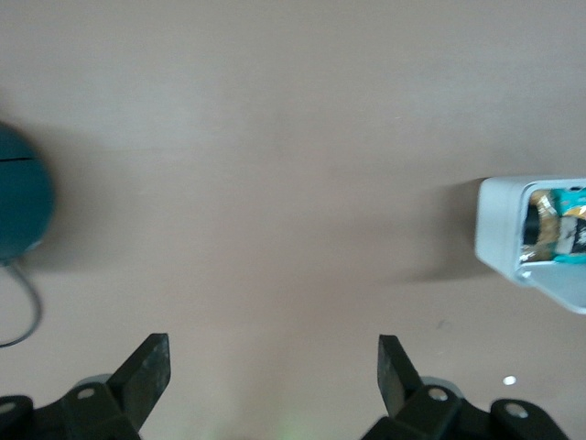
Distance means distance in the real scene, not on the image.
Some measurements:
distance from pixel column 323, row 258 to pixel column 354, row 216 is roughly 8.9 centimetres
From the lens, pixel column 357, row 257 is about 60.9 centimetres away.
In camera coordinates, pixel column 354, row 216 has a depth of 59.3 centimetres.
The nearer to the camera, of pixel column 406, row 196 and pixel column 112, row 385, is pixel column 112, row 385.
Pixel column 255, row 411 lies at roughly 67.8 centimetres from the camera.
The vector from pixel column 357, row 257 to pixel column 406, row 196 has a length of 13.0 centimetres.
